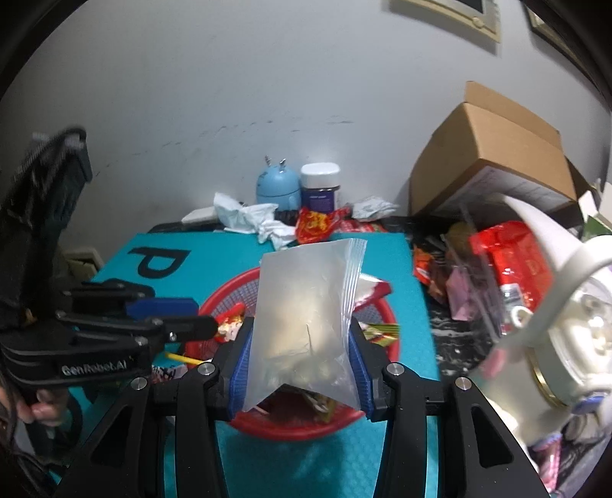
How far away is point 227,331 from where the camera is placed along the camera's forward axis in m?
0.203

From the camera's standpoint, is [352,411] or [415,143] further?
[415,143]

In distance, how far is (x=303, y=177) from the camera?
0.389 metres

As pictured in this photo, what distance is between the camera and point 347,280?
114 millimetres

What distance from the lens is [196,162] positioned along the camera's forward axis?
44.3 centimetres

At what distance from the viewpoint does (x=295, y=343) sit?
106mm

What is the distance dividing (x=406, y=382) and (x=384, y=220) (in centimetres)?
39.1

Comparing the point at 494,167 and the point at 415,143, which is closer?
the point at 494,167

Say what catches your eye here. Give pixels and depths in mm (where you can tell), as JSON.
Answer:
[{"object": "yellow stick", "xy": [184, 359], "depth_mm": 141}, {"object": "open cardboard box", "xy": [493, 153]}, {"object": "teal mat", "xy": [397, 268], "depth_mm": 301}, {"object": "white kettle", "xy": [565, 337]}, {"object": "red basket", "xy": [290, 425]}, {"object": "clear zip bag", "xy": [306, 318]}]

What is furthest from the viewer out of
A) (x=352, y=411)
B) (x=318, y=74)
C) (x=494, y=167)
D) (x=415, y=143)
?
(x=415, y=143)

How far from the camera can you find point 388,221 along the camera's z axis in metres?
0.414

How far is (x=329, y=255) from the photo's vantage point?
121 mm

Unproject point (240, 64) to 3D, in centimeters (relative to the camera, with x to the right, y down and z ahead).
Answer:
(-11.1, -36.1, 31.2)

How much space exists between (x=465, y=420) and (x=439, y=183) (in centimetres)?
31.9

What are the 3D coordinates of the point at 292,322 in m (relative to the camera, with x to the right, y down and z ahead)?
(-0.004, 0.030, 0.111)

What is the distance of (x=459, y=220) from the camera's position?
0.351 metres

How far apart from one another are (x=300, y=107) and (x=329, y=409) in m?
0.436

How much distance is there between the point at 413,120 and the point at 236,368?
455 millimetres
